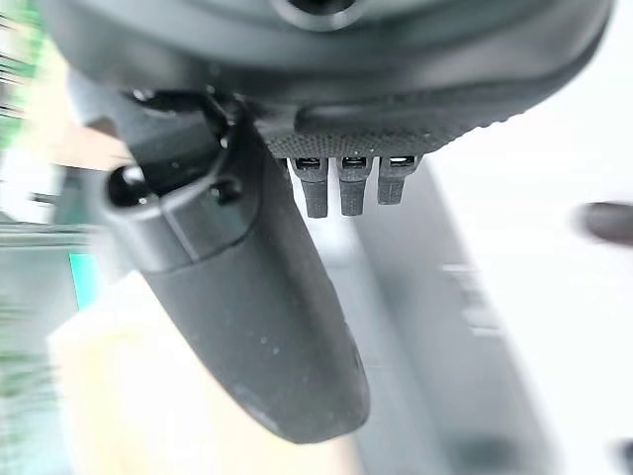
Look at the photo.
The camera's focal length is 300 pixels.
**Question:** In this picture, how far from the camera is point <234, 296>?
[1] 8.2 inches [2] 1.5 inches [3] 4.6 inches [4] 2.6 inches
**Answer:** [4]

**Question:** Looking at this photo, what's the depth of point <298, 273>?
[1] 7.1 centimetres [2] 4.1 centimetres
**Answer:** [1]

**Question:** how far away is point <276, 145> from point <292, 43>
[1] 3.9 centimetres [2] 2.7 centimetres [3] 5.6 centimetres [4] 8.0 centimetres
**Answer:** [1]

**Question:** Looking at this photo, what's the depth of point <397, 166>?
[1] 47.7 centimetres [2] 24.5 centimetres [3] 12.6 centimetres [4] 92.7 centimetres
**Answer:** [3]

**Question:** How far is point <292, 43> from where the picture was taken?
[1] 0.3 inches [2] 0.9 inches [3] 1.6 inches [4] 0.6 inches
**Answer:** [3]

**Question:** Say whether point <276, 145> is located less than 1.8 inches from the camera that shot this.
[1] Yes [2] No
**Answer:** [2]

